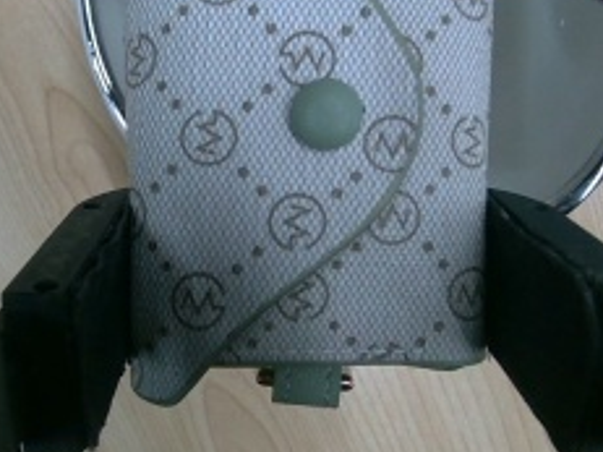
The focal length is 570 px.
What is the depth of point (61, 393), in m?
0.069
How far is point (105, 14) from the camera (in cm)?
13.0
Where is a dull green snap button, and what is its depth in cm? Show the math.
Position in the image: (324, 116)
Edge pixels: (289, 105), (360, 122)
Size in pixels = √((360 − 289)² + (122 − 105)²) = 73 px
Physical size ≈ 1.1 cm
Distance from the camera = focal length × physical size ÷ size in pixels = 570 × 1.1 ÷ 73 = 8.6 cm
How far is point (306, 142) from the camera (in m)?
0.085
